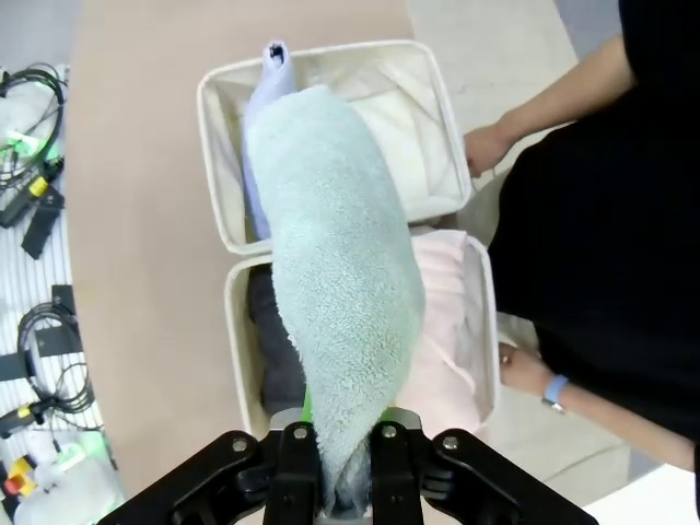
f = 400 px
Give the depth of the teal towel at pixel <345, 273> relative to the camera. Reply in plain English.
The z-distance from the camera to the teal towel at pixel <345, 273> is 121 millimetres.
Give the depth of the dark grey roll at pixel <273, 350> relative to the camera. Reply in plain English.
The z-distance from the camera to the dark grey roll at pixel <273, 350> is 444 millimetres.
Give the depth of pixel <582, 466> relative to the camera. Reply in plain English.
The z-distance from the camera to pixel <582, 466> is 1375 millimetres.
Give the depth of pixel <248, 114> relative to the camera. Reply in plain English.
The z-distance from the camera to pixel <248, 114> is 390 millimetres.
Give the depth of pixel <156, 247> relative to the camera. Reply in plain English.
The z-distance from the camera to pixel <156, 247> is 525 millimetres.
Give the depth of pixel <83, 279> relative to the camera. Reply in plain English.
The z-distance from the camera to pixel <83, 279> is 521 millimetres.
